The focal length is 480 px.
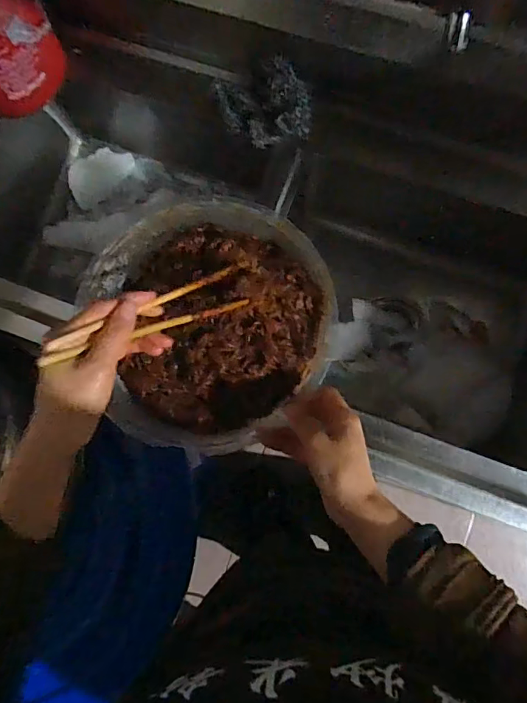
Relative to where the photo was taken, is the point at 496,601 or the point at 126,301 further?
the point at 126,301

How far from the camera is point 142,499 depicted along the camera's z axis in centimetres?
70.4

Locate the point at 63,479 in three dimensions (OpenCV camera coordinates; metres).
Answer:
(-0.160, 0.102, 0.380)

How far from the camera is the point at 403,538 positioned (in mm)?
381

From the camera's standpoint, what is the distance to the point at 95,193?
83.3cm

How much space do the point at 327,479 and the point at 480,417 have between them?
1.381 feet

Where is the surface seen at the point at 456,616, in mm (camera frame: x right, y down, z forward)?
(132, 182, 327)

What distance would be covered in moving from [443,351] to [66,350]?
0.610 m

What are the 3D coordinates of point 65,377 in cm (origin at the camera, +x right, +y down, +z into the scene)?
(-15.2, 2.0, 36.7)

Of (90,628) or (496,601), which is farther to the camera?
(90,628)

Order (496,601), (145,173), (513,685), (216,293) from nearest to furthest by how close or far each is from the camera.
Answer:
(513,685) → (496,601) → (216,293) → (145,173)

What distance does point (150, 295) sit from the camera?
423mm

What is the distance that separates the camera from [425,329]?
0.802m

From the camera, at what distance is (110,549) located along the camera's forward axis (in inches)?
26.95

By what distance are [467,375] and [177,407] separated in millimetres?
477

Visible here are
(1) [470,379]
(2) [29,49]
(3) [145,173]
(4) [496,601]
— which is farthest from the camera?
(3) [145,173]

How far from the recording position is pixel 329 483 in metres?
0.413

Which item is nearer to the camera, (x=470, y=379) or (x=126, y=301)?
(x=126, y=301)

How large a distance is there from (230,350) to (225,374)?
26 millimetres

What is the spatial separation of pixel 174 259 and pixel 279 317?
0.465 feet

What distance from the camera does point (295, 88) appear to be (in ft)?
1.973

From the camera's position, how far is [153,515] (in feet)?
2.304

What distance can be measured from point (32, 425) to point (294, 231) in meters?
0.322
